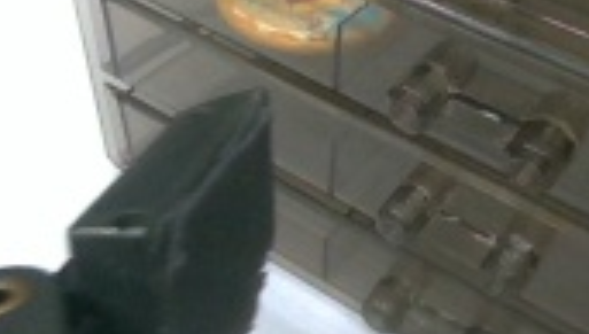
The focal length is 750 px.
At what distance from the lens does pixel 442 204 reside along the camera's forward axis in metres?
0.161

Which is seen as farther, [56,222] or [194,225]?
[56,222]

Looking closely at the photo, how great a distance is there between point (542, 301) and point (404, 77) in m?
0.058

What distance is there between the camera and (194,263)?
0.240 feet

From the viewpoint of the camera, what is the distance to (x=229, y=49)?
0.177 meters

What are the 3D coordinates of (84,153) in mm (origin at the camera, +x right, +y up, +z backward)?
(-64, 5, -251)

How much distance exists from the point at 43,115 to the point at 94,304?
0.677 feet

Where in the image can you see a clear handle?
(483, 115)

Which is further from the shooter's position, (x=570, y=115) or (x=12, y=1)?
(x=12, y=1)

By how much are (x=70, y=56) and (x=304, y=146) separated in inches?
5.40

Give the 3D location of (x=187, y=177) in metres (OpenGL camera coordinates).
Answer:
(-0.010, -0.001, -0.076)

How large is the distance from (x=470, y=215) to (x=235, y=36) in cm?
6.7

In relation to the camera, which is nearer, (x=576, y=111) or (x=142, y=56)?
(x=576, y=111)

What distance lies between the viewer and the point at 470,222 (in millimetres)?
158

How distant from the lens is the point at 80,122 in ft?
0.858

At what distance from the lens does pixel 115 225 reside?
0.224 ft

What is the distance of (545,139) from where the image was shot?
0.440 feet

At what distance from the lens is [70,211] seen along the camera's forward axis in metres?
0.235
